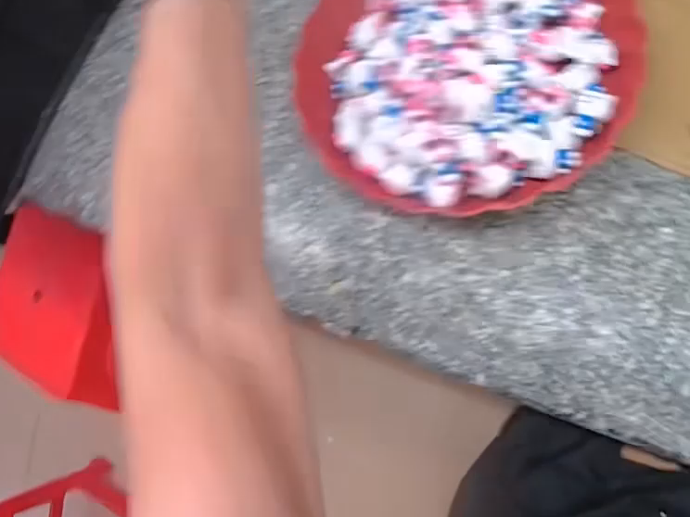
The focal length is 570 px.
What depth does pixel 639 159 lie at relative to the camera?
14.16 inches

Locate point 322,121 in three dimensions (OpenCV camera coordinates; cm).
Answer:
(-1.8, -9.7, 39.9)

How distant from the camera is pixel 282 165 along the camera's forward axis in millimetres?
448

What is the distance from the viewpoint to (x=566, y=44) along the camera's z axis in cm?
35.4

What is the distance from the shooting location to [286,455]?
21.5 cm

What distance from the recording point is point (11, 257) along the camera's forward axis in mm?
891

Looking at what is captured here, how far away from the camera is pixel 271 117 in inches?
17.87

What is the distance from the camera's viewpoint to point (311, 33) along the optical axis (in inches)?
16.41

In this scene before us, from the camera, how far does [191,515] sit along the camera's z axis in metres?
0.176

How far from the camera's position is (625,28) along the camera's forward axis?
13.08 inches
